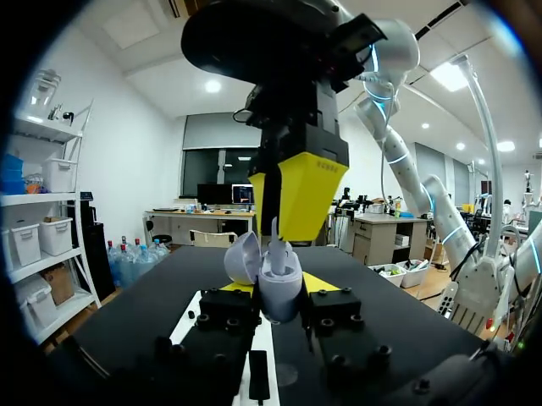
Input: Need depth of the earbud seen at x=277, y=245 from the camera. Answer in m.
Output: 0.088 metres
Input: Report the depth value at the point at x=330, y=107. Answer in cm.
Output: 7.1 centimetres
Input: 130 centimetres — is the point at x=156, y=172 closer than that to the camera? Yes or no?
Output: No
